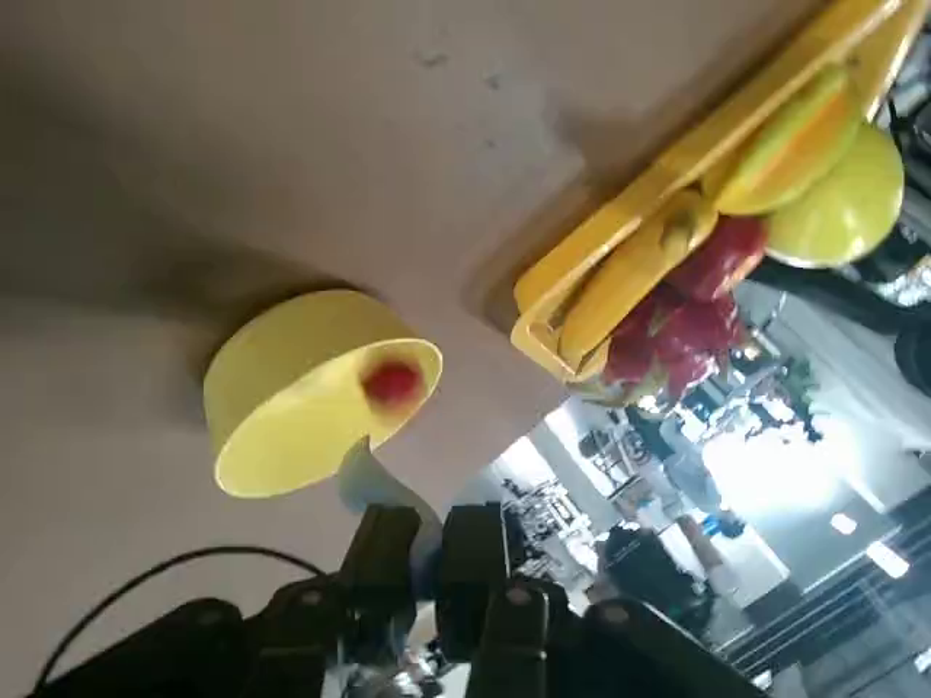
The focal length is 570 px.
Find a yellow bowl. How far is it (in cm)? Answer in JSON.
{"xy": [298, 435], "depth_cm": 31.0}
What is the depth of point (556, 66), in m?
0.238
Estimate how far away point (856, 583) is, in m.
5.050
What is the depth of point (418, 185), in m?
0.245
